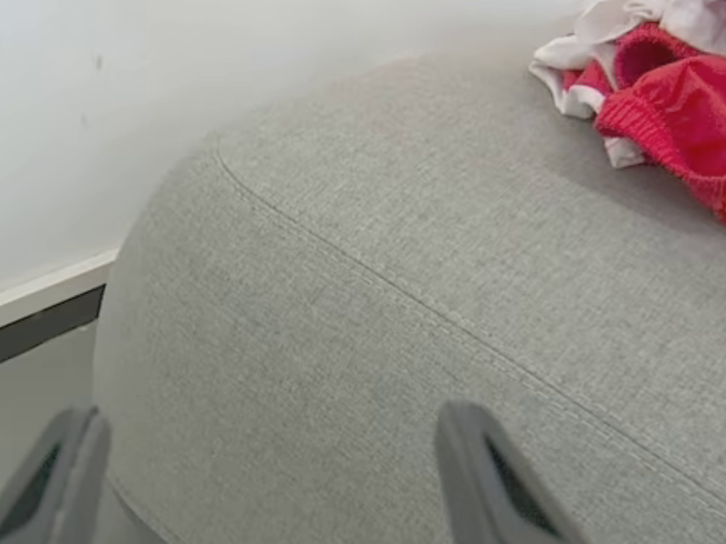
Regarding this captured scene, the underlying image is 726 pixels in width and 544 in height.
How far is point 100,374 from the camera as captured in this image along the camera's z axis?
464mm

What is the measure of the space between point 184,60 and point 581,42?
36.0cm

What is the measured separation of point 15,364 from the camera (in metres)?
0.685

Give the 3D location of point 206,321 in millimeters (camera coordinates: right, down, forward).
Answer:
(-77, 24, 396)

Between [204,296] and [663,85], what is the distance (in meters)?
0.231

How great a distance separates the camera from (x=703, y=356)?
0.346 metres

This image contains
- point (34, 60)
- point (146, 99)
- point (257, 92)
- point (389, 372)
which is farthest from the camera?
point (257, 92)

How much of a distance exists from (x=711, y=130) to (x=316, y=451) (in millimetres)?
226

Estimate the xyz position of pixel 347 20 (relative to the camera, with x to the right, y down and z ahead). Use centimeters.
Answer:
(-1.8, -25.4, 87.0)

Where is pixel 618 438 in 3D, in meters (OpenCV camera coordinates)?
(0.097, 0.064, 0.324)

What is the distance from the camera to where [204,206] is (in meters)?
0.406

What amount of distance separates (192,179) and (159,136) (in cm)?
32.4

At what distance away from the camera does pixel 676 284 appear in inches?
14.64

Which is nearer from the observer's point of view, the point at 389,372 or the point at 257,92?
the point at 389,372

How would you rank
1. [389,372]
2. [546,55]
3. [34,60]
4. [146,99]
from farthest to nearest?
[146,99]
[34,60]
[546,55]
[389,372]

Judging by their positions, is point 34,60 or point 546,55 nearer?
point 546,55

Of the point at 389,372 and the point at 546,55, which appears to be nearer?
the point at 389,372

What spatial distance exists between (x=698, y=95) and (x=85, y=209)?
1.591 feet

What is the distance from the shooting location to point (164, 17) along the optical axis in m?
0.654

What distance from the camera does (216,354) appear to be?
0.395 m

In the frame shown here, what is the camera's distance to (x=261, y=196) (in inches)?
15.62

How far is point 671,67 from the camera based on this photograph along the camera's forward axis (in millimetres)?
401

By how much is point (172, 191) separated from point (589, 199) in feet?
0.672
